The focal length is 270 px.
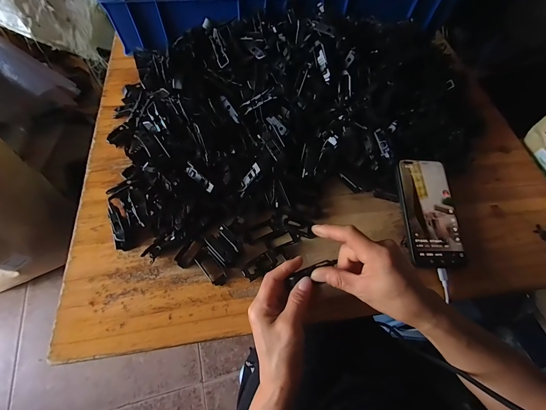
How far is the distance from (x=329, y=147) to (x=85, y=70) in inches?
53.02

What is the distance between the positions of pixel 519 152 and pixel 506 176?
6.9 cm

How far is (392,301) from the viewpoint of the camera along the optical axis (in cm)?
26.4

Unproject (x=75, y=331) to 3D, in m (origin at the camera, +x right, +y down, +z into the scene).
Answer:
(-0.231, 0.149, 0.318)

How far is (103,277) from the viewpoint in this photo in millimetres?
349

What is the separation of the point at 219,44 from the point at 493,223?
525 millimetres

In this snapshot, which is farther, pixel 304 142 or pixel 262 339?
pixel 304 142

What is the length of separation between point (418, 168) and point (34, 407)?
1.27 metres

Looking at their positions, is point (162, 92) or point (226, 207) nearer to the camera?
point (226, 207)

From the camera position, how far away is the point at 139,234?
37.3 cm

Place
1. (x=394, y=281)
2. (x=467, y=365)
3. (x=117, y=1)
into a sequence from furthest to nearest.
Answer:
(x=117, y=1), (x=467, y=365), (x=394, y=281)

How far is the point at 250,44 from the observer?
460 mm

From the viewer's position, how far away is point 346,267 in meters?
0.30

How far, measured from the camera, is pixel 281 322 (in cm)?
27.4

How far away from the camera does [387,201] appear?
421mm

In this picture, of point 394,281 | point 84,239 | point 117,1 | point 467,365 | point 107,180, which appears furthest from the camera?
point 117,1

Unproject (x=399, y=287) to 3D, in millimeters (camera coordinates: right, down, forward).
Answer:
(121, 78, 259)

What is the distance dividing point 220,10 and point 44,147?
3.535 feet

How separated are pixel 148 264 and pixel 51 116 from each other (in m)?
1.19

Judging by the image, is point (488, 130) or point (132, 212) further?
point (488, 130)

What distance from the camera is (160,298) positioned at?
341mm

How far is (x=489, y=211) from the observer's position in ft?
1.38

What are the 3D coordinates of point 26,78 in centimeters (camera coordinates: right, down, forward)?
(-94.1, -48.0, 103.3)
